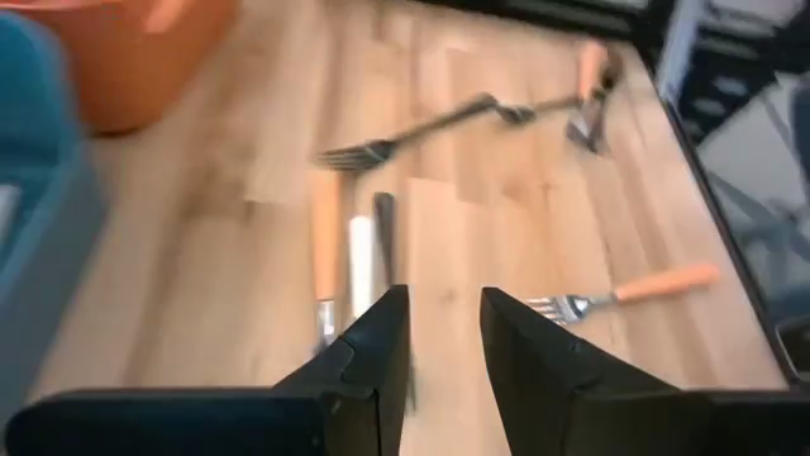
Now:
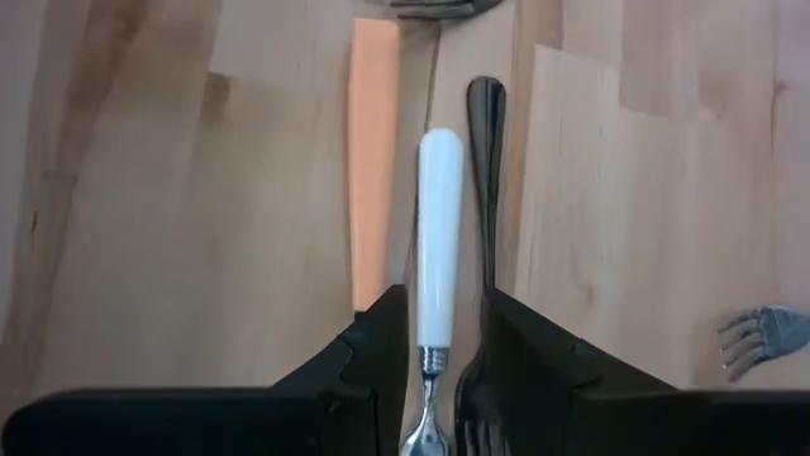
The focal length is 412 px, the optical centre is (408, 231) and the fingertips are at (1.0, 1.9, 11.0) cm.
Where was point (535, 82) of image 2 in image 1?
[410, 195]
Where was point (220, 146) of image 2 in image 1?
[250, 233]
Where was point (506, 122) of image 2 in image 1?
[395, 213]
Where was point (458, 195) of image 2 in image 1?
[371, 247]
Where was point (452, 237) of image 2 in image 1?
[370, 267]
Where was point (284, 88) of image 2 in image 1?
[281, 205]
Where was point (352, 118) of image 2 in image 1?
[314, 216]
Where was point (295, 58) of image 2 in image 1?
[286, 191]
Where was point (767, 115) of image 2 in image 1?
[542, 201]
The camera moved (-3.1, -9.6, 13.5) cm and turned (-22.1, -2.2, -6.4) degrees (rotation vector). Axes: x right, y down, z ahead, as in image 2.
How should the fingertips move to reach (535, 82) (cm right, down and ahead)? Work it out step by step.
Match in image 1: (410, 195)
Lens distortion: small
With the camera's turn undone = (410, 195) rotated by (22.1, 2.2, 6.4) degrees = (441, 22)
Parallax in x = 441 - 535 = -94 px
Pixels from centre = 441 - 408 = 33 px
Depth = (focal length · move right - pixels from centre · move ahead) / parallax = (412 · (-3.1) - 33 · 13.5) / (-94) = (-1277.2 - 445.5) / (-94) = -1722.7 / (-94) = 18.3 cm
Right of the camera = (x - centre x) · depth / focal length = (535 - 408) · 18.3 / 412 = 5.6 cm
Down from the camera = (y - centre y) · depth / focal length = (82 - 231) · 18.3 / 412 = -6.6 cm
From the fingertips = (right, down, depth) - fingertips = (5.6, -6.6, 18.3) - (1.0, 1.9, 11.0) = (4.6, -8.5, 7.3) cm
Would the fingertips close on that exact spot? no
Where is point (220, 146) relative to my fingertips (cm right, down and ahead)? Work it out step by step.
Match in image 1: (250, 233)
Lens distortion: small
With the camera's turn undone = (250, 233) rotated by (22.1, 2.2, 6.4) degrees = (266, 49)
Parallax in y = 49 - 146 = -97 px
Pixels from centre = 49 - 231 = -182 px
Depth = (focal length · move down - pixels from centre · move ahead) / parallax = (412 · (-9.6) - (-182) · 13.5) / (-97) = (-3955.2 - (-2457)) / (-97) = -1498.2 / (-97) = 15.4 cm
Right of the camera = (x - centre x) · depth / focal length = (220 - 408) · 15.4 / 412 = -7.0 cm
Down from the camera = (y - centre y) · depth / focal length = (146 - 231) · 15.4 / 412 = -3.2 cm
From the fingertips = (right, down, depth) - fingertips = (-7.0, -3.2, 15.4) - (1.0, 1.9, 11.0) = (-8.0, -5.1, 4.4) cm
Would the fingertips close on that exact spot? no
